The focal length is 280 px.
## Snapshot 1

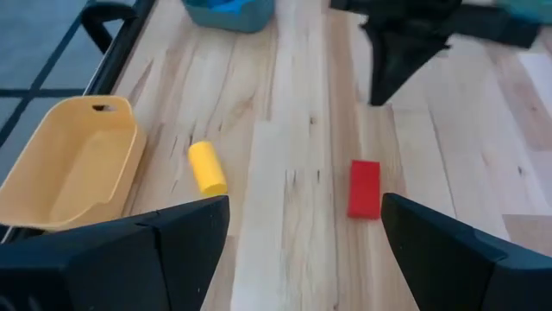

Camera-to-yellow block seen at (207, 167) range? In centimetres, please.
Roughly 31.0 centimetres from the viewpoint.
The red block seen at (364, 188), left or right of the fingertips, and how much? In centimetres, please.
Roughly 7.7 centimetres right for the red block seen at (364, 188).
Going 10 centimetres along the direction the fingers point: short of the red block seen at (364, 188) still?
Yes.
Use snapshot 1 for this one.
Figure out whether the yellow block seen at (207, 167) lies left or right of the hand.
Left, I think.
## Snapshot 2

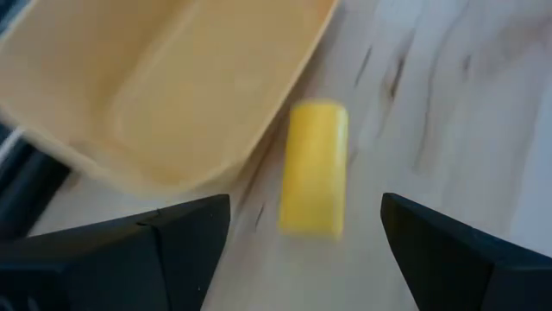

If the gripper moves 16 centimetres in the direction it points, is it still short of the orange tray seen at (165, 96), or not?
No.
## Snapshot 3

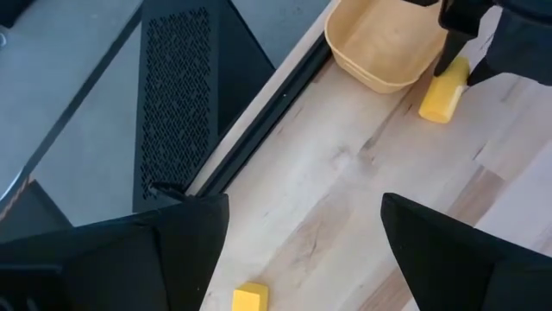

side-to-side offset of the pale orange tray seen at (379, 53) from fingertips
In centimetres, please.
Just about 10.2 centimetres right.
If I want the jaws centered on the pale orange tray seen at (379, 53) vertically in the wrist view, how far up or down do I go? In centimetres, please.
6.0 centimetres up in the wrist view.
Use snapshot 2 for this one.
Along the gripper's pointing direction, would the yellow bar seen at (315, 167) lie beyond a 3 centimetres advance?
No.
